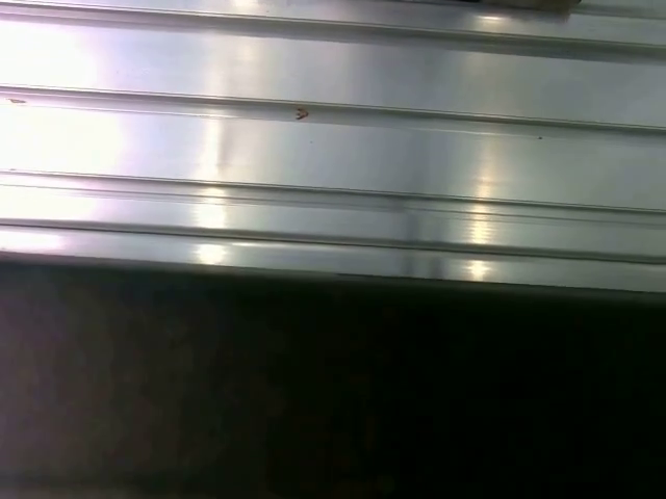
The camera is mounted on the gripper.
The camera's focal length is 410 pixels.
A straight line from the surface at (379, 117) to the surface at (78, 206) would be 14.9 cm long.
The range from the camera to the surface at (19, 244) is 19.1 cm.
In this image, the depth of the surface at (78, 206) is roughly 19.4 cm.
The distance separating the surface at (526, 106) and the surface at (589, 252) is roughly 7.7 cm.
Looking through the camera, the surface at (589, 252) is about 19.9 cm away.
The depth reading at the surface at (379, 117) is 19.7 cm.
